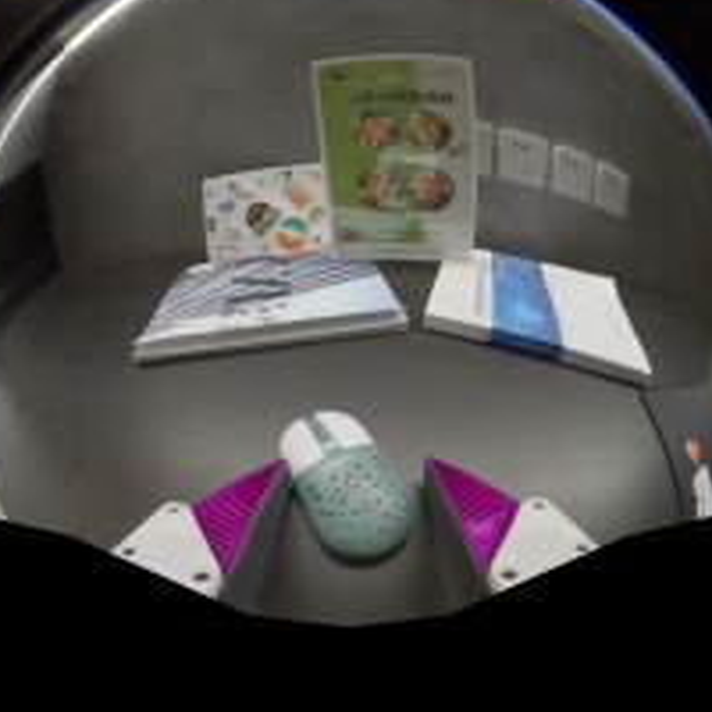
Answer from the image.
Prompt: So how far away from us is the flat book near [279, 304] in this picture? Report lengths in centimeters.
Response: 34 centimeters.

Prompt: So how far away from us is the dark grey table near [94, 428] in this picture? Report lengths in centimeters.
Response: 21 centimeters.

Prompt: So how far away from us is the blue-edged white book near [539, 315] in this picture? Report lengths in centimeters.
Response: 31 centimeters.

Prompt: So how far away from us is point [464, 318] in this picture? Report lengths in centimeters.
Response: 31 centimeters.

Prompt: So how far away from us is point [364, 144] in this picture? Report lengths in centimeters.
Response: 34 centimeters.

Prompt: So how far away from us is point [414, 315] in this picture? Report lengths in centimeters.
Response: 35 centimeters.

